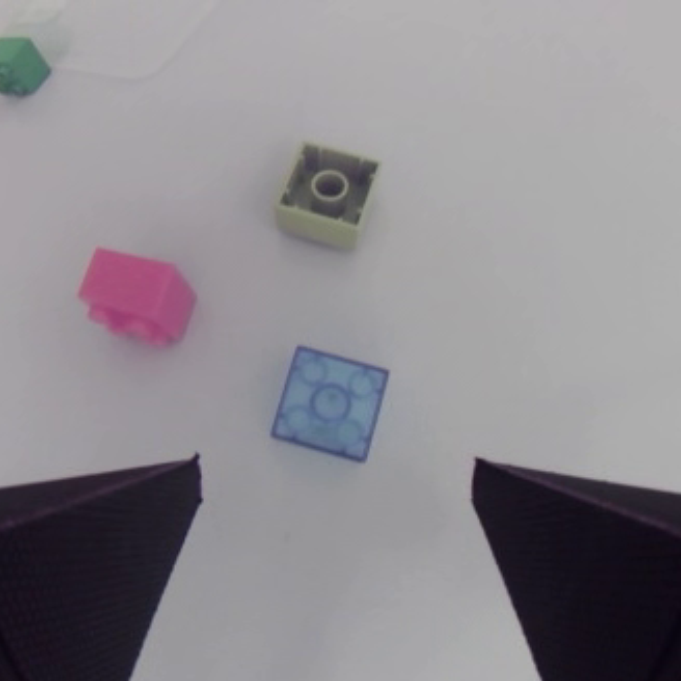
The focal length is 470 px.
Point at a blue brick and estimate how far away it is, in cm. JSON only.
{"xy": [331, 401], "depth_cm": 14.7}
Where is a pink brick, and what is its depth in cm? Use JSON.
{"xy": [138, 293], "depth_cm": 14.1}
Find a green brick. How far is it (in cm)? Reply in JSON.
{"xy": [13, 61], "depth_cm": 16.8}
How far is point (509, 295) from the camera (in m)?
0.18
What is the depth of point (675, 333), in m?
0.18
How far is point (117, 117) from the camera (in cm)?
19.1
